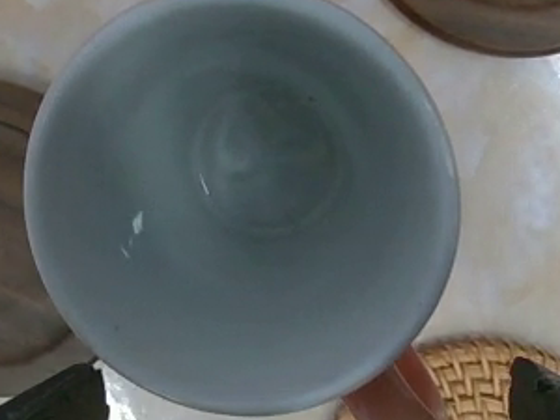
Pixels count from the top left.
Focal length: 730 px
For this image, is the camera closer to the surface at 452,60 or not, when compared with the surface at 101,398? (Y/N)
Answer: N
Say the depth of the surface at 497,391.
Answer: about 20.3 centimeters
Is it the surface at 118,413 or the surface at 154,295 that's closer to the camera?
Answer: the surface at 154,295
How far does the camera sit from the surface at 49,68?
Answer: about 19.9 centimeters
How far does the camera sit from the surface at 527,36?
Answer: about 18.9 centimeters
